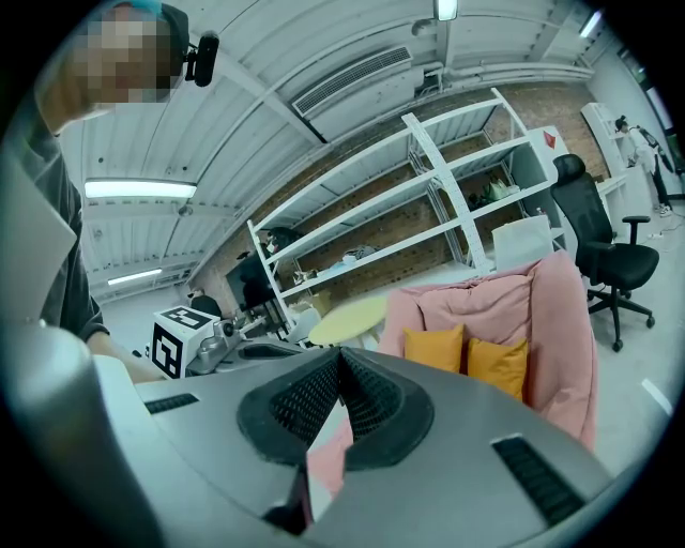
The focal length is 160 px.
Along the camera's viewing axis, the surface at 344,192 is 6 ft out.
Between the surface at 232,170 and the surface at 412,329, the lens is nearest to the surface at 412,329.
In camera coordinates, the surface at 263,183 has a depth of 8 ft.
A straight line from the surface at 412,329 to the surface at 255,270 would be 7 ft long.
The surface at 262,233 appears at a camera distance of 6 ft.
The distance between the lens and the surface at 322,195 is 6 ft.
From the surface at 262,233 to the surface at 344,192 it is 4 ft.
